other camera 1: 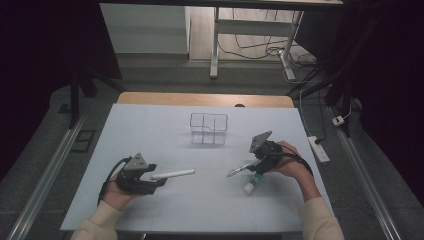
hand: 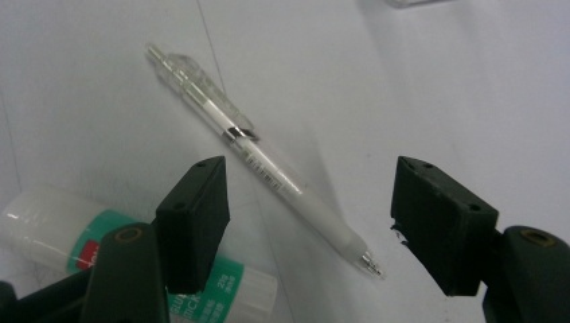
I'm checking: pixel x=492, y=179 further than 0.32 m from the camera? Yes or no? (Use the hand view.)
No
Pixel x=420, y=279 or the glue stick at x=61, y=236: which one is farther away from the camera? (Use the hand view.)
pixel x=420, y=279
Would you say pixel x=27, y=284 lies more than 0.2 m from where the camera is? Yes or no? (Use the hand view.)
No
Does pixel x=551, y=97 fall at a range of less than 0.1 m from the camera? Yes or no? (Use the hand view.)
No
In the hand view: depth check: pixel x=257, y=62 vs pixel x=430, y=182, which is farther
pixel x=257, y=62
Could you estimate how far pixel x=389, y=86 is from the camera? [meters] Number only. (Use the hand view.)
0.156
